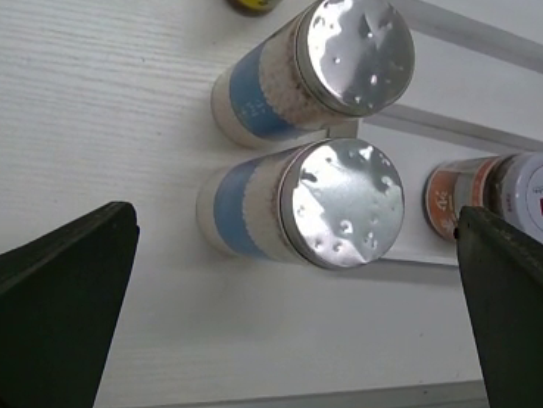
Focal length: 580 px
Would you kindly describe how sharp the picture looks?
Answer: Slightly soft and grainy
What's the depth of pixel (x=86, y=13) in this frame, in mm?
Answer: 353mm
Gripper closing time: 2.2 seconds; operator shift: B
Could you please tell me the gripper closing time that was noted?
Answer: 2.2 seconds
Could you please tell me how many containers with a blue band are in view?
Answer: Two
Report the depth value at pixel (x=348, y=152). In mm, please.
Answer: 249mm
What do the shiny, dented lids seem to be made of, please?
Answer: The lids seem to be made of thin metal.
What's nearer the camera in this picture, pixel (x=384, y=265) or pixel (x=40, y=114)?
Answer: Pixel (x=40, y=114)
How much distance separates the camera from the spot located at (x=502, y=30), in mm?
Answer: 434mm
